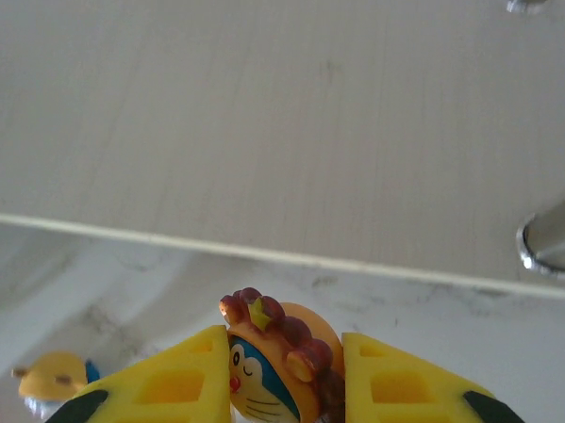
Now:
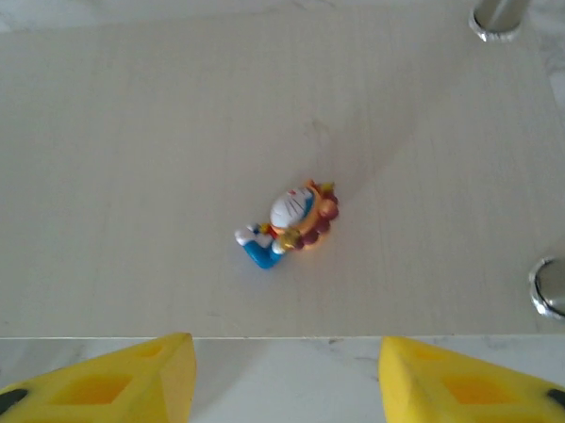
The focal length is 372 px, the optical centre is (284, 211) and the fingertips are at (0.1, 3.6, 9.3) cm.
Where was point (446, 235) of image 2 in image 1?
[441, 175]
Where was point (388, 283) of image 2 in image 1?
[375, 211]
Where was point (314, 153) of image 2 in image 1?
[324, 87]
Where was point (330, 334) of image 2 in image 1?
[310, 252]
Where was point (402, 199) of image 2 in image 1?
[403, 136]
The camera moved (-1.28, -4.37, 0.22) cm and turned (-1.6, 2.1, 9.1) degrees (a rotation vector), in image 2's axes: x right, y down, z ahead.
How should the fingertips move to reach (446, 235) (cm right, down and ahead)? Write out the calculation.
In image 1: (441, 175)
Lens distortion: small
Corrected for the turn = (441, 175) rotated by (1.6, -2.1, -9.1) degrees = (417, 142)
Disparity in y = 142 - 235 = -93 px
Pixels from centre = 142 - 211 = -69 px
Depth = (focal length * move down - pixels from centre * move ahead) / disparity = (372 * (-4.37) - (-69) * 0.22) / (-93) = (-1625.64 - (-15.18)) / (-93) = -1610.46 / (-93) = 17.3 cm
Right of the camera = (x - centre x) * depth / focal length = (446 - 284) * 17.3 / 372 = 7.5 cm
Down from the camera = (y - centre y) * depth / focal length = (235 - 211) * 17.3 / 372 = 1.1 cm
From the fingertips = (right, down, depth) - fingertips = (7.5, 1.1, 17.3) - (0.1, 3.6, 9.3) = (7.4, -2.5, 8.0) cm
Between the fingers? no
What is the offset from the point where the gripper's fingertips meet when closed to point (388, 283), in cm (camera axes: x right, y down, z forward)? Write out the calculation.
In image 1: (375, 211)
Lens distortion: small
Corrected for the turn = (375, 211) rotated by (1.6, -2.1, -9.1) degrees = (359, 187)
Disparity in y = 187 - 283 = -96 px
Pixels from centre = 187 - 211 = -24 px
Depth = (focal length * move down - pixels from centre * move ahead) / disparity = (372 * (-4.37) - (-24) * 0.22) / (-96) = (-1625.64 - (-5.28)) / (-96) = -1620.36 / (-96) = 16.9 cm
Right of the camera = (x - centre x) * depth / focal length = (388 - 284) * 16.9 / 372 = 4.7 cm
Down from the camera = (y - centre y) * depth / focal length = (283 - 211) * 16.9 / 372 = 3.3 cm
From the fingertips = (right, down, depth) - fingertips = (4.7, 3.3, 16.9) - (0.1, 3.6, 9.3) = (4.6, -0.3, 7.6) cm
Between the fingers? no
